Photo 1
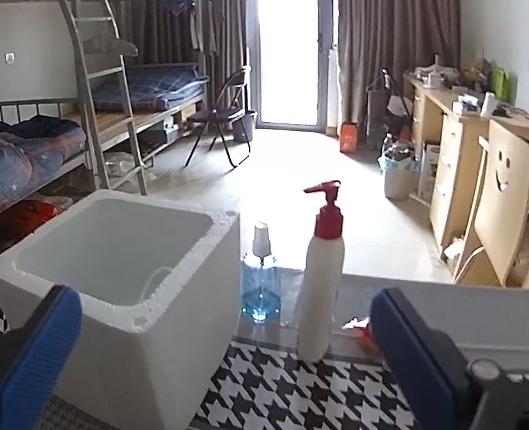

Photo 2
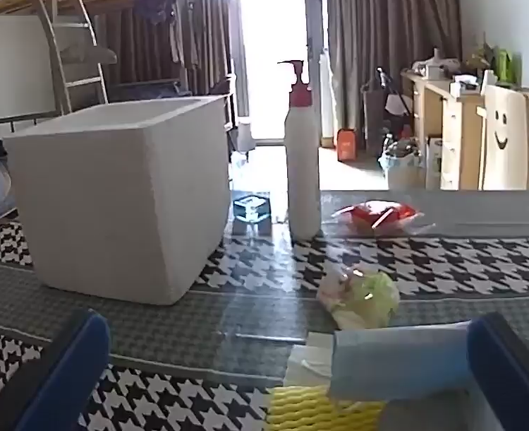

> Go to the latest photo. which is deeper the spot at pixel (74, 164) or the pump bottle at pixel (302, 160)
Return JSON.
{"answer": "pump bottle at pixel (302, 160)"}
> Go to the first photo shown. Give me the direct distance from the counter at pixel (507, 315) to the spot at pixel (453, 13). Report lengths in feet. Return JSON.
{"answer_ft": 11.4}
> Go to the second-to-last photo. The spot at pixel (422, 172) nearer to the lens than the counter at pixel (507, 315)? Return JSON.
{"answer": false}
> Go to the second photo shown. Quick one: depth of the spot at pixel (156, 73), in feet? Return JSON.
{"answer_ft": 12.7}
